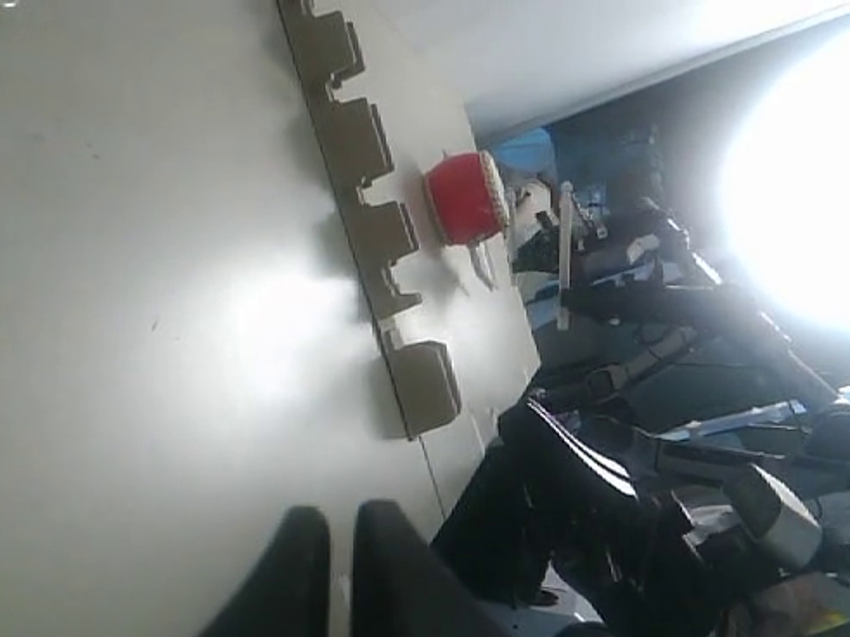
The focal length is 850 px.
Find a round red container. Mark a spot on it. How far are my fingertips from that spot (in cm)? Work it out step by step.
Where the fingertips would meet: pixel (353, 604), depth ≈ 12.0 cm
Round red container: pixel (466, 193), depth ≈ 128.8 cm
Ahead = object depth - fingertip depth = 128.8 - 12.0 = 116.8 cm
Right of the fingertips ≈ 18.8 cm
Down from the fingertips ≈ -31.0 cm
Straight-line distance = √(ahead² + right² + down²) = √(116.8² + 18.8² + (-31.0)²) = 122.3 cm
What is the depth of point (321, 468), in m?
0.608
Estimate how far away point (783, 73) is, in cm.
254.5
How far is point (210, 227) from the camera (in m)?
0.550
